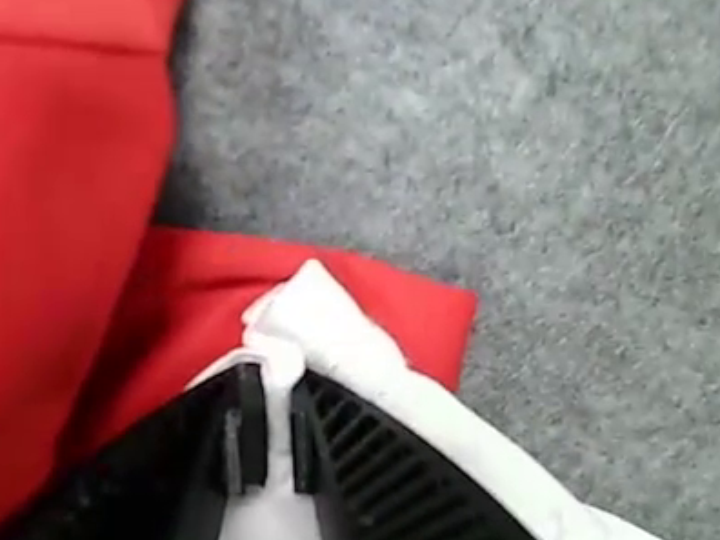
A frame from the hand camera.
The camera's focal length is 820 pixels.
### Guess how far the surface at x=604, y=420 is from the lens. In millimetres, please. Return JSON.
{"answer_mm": 127}

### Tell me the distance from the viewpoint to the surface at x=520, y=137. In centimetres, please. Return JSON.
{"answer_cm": 11.8}

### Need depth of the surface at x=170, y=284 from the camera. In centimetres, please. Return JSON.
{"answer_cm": 11.2}

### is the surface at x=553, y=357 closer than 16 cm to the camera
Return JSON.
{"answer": true}

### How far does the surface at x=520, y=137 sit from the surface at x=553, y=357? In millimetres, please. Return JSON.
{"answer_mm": 33}

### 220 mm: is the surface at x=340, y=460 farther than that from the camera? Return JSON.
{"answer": false}

